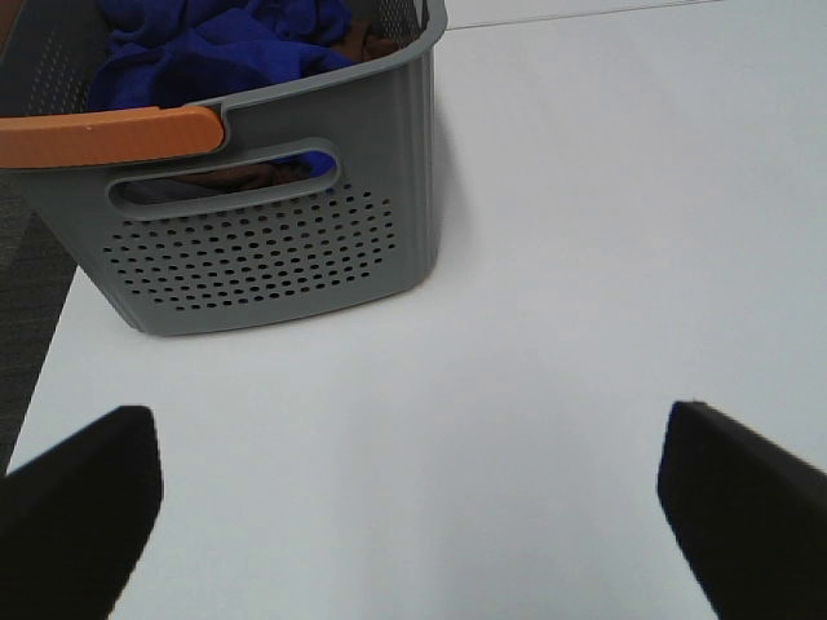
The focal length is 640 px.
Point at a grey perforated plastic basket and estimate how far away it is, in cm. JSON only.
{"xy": [260, 247], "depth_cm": 38.5}
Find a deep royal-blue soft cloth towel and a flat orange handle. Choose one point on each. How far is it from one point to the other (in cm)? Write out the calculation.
Deep royal-blue soft cloth towel: pixel (221, 44), depth: about 53.8 cm
Flat orange handle: pixel (110, 136), depth: about 29.8 cm
Difference in the image plane: about 13.3 cm
Depth difference = 53.8 - 29.8 = 24.0 cm
Distance = sqrt(difference in the image plane^2 + depth difference^2) = sqrt(13.3^2 + 24.0^2) = 27.4 cm
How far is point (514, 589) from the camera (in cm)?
33.1
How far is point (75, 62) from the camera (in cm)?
48.9
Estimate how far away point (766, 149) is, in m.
0.534
